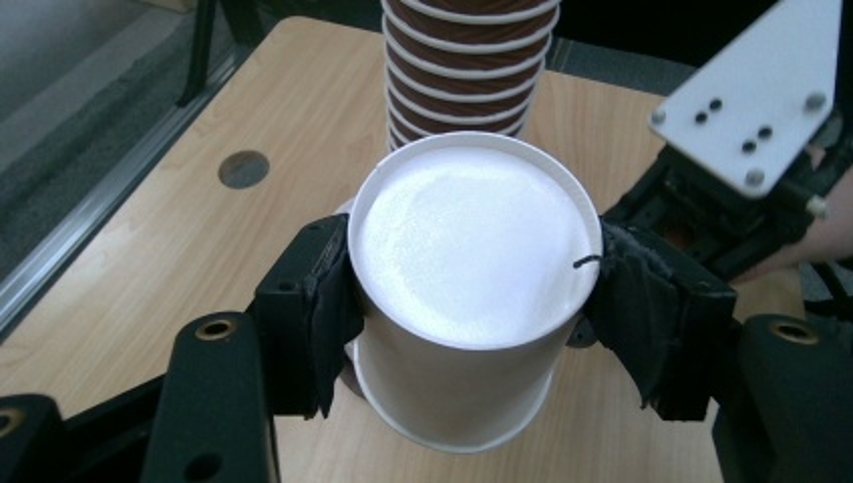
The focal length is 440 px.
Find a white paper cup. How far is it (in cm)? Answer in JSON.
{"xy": [475, 228], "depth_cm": 9.9}
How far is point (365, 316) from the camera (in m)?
0.098
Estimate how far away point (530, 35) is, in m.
0.200
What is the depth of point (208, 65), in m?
1.466
